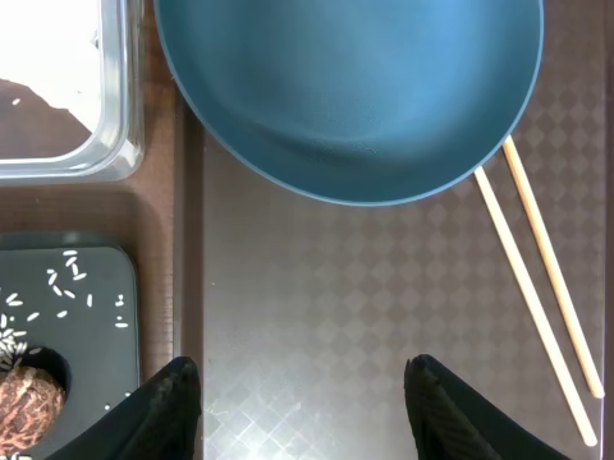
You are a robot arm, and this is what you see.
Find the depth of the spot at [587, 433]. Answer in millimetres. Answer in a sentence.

The spot at [587, 433] appears at a camera distance of 285 millimeters.

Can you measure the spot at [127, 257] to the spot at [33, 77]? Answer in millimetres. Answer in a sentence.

The distance separating the spot at [127, 257] and the spot at [33, 77] is roughly 103 millimeters.

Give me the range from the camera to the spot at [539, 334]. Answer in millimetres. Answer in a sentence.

From the look of it, the spot at [539, 334] is 278 millimeters from the camera.

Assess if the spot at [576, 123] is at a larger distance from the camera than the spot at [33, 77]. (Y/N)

Y.

